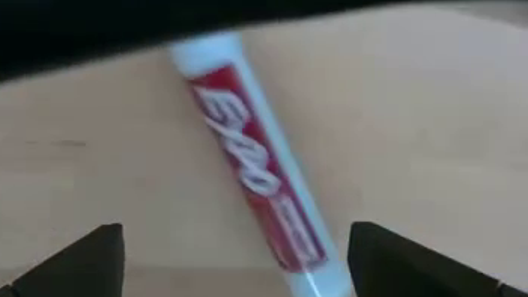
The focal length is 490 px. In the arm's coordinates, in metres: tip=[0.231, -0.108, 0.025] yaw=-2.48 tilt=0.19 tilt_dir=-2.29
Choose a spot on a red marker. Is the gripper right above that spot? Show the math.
Red marker: at (257, 183)
Where the gripper would land: (206, 186)
Gap right in the image ≈ 0.013 m
Gap up in the image ≈ 0.004 m
Image right, in the arm's axes = (cos(yaw), sin(yaw)) = (cos(-2.48), sin(-2.48)) = (-0.789, -0.614)
Image up, in the arm's axes = (-sin(yaw), cos(yaw)) = (0.614, -0.789)
Move = gap right × image right + gap up × image up = 0.013 × (-0.789, -0.614) + 0.004 × (0.614, -0.789) = (-0.008, -0.011) m
New position = tip + move = (0.231, -0.108) + (-0.008, -0.011) = (0.223, -0.119) m
Length of the move = √((-0.008)² + (-0.011)²) = 0.014 m
Lined up (within 0.02 m)? 0.014 < 0.02, so yes
